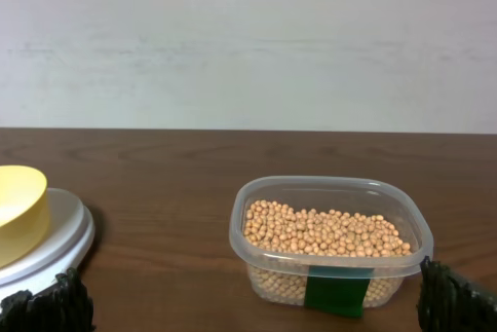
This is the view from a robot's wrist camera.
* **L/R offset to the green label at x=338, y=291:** 7.1cm right.
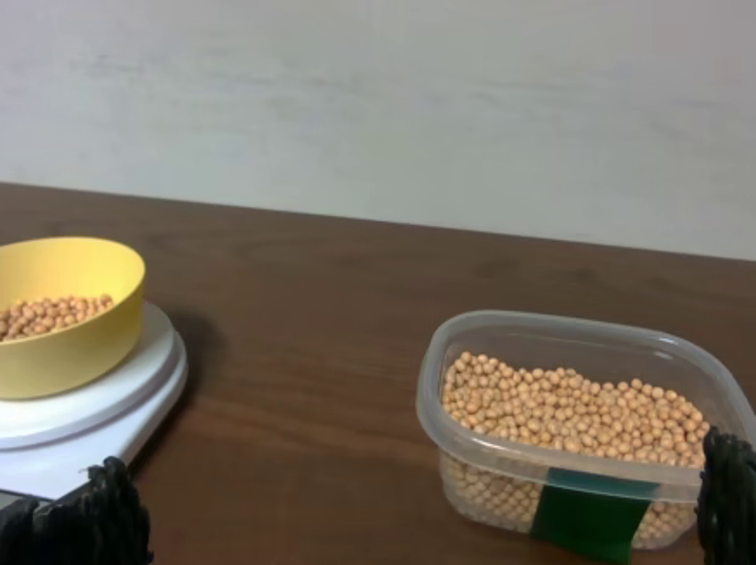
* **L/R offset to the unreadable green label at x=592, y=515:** 8.4cm right.
